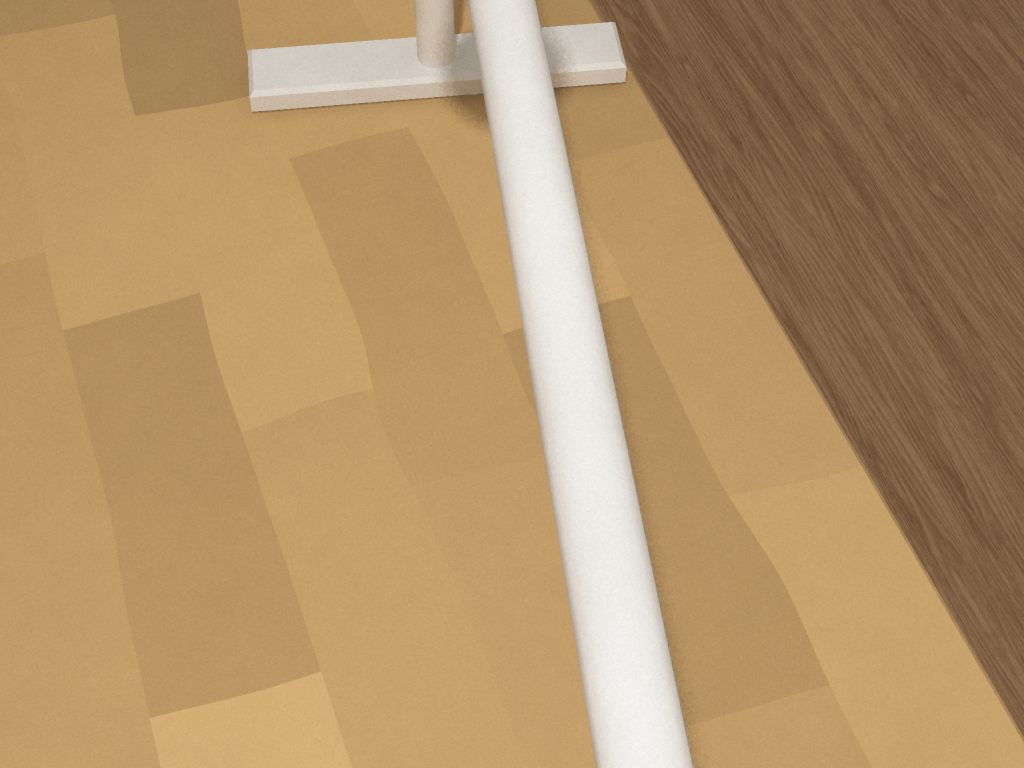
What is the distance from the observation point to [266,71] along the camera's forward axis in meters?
0.718

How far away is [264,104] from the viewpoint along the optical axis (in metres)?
0.715

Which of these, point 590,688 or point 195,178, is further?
point 195,178

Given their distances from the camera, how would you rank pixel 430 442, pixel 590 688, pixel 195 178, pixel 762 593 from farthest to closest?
pixel 195 178 → pixel 430 442 → pixel 762 593 → pixel 590 688

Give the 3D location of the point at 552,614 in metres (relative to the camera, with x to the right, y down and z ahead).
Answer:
(0.014, 0.077, 0.567)

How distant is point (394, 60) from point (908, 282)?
92.6 centimetres

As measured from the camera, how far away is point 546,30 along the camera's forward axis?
0.735 m

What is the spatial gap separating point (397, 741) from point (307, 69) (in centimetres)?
31.0

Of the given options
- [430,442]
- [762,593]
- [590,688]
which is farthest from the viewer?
[430,442]

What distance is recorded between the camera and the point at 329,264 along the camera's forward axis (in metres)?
0.665

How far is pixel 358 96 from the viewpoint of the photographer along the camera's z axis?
71.8 cm

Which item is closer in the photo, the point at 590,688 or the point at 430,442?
the point at 590,688

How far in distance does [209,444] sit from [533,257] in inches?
11.42

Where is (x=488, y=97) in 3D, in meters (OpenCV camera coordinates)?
(-0.005, -0.065, 0.383)

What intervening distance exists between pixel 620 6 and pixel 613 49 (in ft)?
3.603

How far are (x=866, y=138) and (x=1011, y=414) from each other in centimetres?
35.1

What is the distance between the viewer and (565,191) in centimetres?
36.0

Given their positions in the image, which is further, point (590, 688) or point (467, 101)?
point (467, 101)

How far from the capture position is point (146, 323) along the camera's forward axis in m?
0.646

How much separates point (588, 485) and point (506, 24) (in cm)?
13.1

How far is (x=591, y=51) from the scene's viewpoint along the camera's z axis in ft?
2.385

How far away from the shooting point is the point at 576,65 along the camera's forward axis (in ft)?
2.367

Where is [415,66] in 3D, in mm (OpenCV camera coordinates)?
(-41, -135, 720)
